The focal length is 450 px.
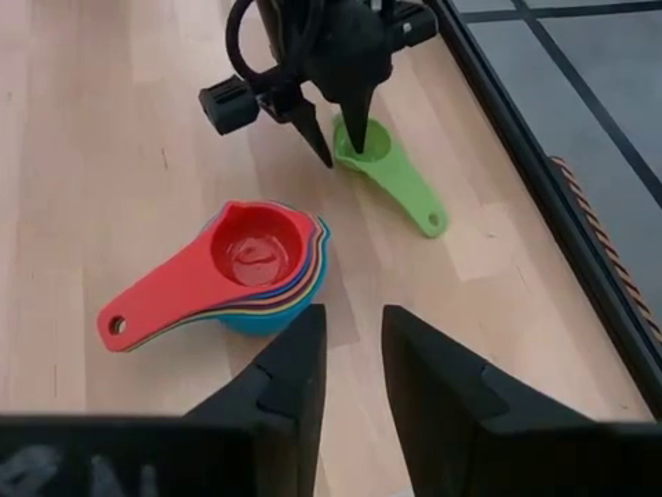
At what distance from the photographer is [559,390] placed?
324mm

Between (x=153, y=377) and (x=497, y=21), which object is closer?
(x=153, y=377)

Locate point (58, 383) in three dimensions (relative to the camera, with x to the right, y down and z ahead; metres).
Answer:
(-0.176, 0.087, 0.279)

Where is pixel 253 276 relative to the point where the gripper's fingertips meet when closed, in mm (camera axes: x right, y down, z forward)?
(-54, -1, 169)

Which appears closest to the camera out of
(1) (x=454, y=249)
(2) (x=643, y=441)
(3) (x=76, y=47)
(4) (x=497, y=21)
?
(2) (x=643, y=441)

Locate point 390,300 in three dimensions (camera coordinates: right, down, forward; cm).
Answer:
(4.5, 3.9, 34.5)

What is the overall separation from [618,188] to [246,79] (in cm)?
158.1

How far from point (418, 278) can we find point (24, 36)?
16.98 inches

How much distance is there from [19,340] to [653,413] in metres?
0.432

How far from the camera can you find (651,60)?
186.1cm

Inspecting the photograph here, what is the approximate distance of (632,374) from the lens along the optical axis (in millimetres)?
328

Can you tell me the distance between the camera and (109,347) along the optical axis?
24.8cm

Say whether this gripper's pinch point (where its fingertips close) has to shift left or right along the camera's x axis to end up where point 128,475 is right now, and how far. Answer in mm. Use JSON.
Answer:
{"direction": "left", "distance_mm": 21}

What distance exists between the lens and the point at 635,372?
32.5 centimetres

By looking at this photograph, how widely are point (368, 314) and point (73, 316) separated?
209mm

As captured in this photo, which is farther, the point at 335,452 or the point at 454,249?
the point at 454,249

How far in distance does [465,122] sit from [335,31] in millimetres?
204

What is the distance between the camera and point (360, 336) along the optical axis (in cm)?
32.8

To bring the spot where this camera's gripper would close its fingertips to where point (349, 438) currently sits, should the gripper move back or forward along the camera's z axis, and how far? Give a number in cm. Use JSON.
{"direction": "forward", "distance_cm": 18.4}

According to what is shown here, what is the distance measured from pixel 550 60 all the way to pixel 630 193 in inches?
25.04

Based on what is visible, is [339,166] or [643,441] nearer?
[643,441]

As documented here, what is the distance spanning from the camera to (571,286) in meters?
0.367

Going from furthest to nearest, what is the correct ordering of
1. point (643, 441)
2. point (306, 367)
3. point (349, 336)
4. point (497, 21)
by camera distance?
point (497, 21)
point (349, 336)
point (306, 367)
point (643, 441)

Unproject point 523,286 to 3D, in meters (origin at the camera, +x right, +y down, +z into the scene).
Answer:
(0.149, 0.029, 0.356)

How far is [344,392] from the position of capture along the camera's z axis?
30.7 cm

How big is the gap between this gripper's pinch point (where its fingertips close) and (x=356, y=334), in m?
0.223

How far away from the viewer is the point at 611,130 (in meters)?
1.650
